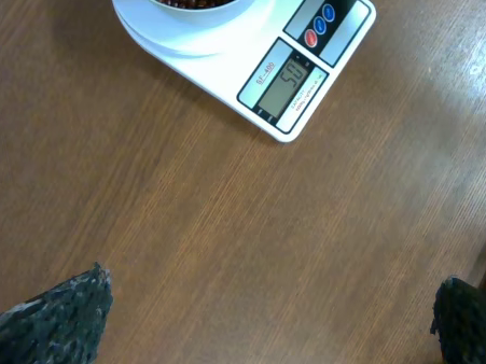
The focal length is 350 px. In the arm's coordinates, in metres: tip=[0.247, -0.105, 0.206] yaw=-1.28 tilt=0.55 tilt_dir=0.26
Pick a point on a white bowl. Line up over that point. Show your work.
White bowl: pixel (207, 17)
Spot straight below the gripper: (272, 231)
Gap right in the image ≈ -0.050 m
Gap up in the image ≈ 0.158 m
Image right, in the arm's axes = (cos(yaw), sin(yaw)) = (cos(-1.28), sin(-1.28)) = (0.287, -0.958)
Image up, in the arm's axes = (-sin(yaw), cos(yaw)) = (0.958, 0.287)
Move = gap right × image right + gap up × image up = -0.050 × (0.287, -0.958) + 0.158 × (0.958, 0.287) = (0.137, 0.093) m
New position = tip + move = (0.247, -0.105) + (0.137, 0.093) = (0.384, -0.012) m
Length of the move = √(0.137² + 0.093²) = 0.166 m
Lined up to begin with (within 0.02 m)? 0.166 ≥ 0.02, so no
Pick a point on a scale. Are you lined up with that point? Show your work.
Scale: pixel (264, 60)
Spot straight below the gripper: (272, 231)
Gap right in the image ≈ -0.009 m
Gap up in the image ≈ 0.148 m
Image right, in the arm's axes = (cos(yaw), sin(yaw)) = (cos(-1.28), sin(-1.28)) = (0.287, -0.958)
Image up, in the arm's axes = (-sin(yaw), cos(yaw)) = (0.958, 0.287)
Move = gap right × image right + gap up × image up = -0.009 × (0.287, -0.958) + 0.148 × (0.958, 0.287) = (0.139, 0.051) m
New position = tip + move = (0.247, -0.105) + (0.139, 0.051) = (0.386, -0.054) m
Length of the move = √(0.139² + 0.051²) = 0.148 m
Lined up (within 0.02 m)? 0.148 ≥ 0.02, so no
